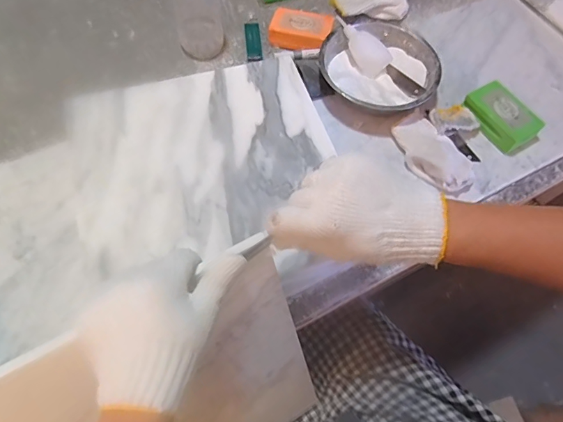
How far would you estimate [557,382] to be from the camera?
1.175m

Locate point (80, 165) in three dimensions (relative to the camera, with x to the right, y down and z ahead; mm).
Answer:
(-233, -53, 495)

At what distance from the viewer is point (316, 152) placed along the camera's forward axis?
51.6 cm

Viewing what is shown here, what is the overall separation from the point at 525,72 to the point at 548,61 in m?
0.055

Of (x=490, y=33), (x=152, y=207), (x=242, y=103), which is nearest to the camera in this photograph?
(x=152, y=207)

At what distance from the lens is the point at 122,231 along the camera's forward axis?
0.459 meters

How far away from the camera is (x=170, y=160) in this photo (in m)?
0.500

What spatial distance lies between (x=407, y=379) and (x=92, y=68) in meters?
0.582

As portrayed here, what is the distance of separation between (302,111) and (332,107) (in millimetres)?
61

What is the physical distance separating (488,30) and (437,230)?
20.76 inches

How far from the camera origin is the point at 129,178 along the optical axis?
48.8cm

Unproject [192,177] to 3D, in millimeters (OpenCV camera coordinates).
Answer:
(-103, -40, 492)

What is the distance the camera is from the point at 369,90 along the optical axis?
0.568 metres

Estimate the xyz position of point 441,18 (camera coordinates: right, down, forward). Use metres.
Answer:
(0.267, -0.322, 0.689)

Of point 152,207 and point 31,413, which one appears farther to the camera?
point 152,207

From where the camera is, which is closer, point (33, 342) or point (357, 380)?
point (33, 342)

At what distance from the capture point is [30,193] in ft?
1.672

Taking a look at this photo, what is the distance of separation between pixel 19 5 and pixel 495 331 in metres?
1.364

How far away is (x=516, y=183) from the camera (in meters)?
0.554

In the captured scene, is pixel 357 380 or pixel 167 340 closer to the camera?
pixel 167 340

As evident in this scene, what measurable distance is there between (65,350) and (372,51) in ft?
1.684

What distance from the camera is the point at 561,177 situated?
0.573 meters

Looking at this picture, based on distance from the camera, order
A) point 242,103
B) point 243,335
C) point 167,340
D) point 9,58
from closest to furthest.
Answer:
point 167,340 < point 243,335 < point 242,103 < point 9,58
